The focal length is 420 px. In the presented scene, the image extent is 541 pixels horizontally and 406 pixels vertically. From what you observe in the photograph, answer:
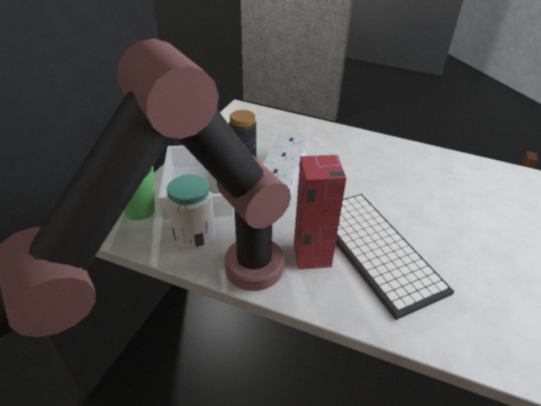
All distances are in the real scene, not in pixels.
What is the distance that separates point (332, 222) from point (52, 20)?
75.7cm

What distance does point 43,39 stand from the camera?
36.92 inches

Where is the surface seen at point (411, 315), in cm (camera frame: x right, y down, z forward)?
(24.3, 19.3, 71.1)

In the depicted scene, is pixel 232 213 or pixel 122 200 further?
pixel 232 213

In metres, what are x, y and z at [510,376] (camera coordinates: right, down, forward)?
(0.370, 0.267, 0.628)

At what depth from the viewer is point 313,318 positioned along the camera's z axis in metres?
0.705

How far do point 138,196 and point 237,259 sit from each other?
240 millimetres

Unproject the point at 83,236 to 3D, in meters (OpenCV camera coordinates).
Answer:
(-0.198, 0.036, 0.461)

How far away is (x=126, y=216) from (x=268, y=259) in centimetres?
33.8

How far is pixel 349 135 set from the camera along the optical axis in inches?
45.53

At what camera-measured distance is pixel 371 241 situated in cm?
82.2

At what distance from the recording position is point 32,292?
432mm

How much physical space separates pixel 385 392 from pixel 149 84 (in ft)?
4.586

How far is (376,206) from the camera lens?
3.043ft

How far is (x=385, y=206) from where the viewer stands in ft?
3.044

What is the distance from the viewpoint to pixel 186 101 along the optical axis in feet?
1.510

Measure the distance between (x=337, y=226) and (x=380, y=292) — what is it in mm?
142

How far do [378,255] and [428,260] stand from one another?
0.105 metres

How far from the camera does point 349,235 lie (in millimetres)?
834
